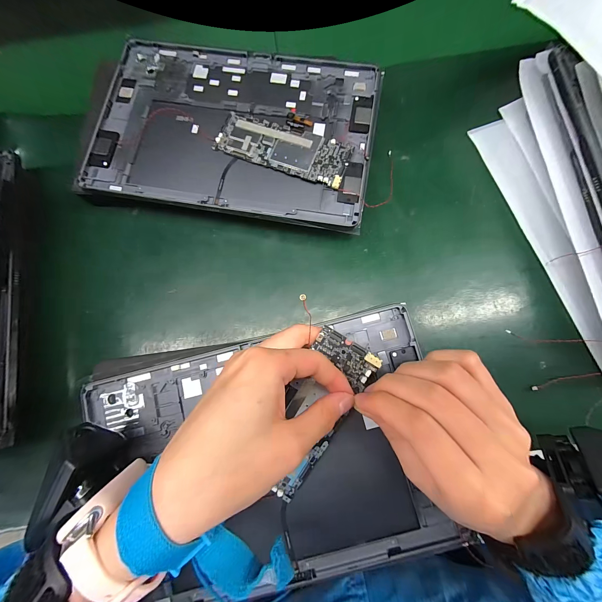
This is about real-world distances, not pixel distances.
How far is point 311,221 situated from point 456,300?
14.8 centimetres

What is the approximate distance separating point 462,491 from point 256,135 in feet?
0.96

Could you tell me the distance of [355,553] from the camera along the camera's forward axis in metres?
0.18

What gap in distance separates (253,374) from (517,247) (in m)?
0.26

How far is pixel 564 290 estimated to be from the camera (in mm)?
230

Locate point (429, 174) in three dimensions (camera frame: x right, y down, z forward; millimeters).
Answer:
(128, -126, 262)

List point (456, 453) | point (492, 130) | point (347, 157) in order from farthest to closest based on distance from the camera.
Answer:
point (492, 130), point (347, 157), point (456, 453)

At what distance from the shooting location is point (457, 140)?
0.27 m

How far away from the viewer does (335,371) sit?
16.5 cm

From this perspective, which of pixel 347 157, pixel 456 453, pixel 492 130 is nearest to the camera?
pixel 456 453

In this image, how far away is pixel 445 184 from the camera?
0.26 m

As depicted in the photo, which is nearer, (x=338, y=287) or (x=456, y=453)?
(x=456, y=453)

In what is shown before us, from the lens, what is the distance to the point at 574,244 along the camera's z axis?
22.1cm

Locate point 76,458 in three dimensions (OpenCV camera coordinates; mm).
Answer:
(-132, 93, 155)

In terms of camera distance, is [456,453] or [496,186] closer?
[456,453]

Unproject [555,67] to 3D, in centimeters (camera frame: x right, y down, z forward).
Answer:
(21.2, -19.4, 22.0)

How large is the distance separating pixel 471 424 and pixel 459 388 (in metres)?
0.02

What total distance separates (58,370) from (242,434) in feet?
0.80

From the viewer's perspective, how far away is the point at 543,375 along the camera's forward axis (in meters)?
0.22

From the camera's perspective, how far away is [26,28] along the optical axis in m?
0.56

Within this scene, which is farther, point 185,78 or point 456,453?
point 185,78

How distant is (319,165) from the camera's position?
0.23m

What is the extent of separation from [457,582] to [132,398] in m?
0.28
